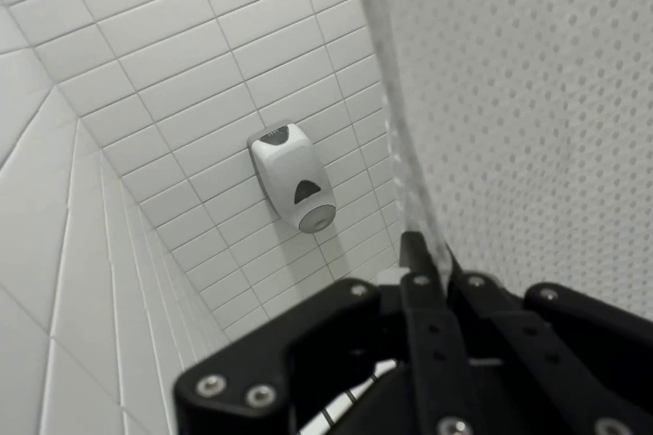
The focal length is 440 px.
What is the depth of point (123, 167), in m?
1.049
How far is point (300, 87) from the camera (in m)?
1.153
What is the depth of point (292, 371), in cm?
9.5
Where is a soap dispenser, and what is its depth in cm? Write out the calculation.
Position in the image: (295, 175)
Edges: (268, 127), (320, 231)
Size in the image = sqrt((320 - 268)^2 + (231 - 127)^2) = 116 px
Real size ≈ 31.7 cm
Depth = focal length * real size / size in the image = 440 * 31.7 / 116 = 120.2 cm
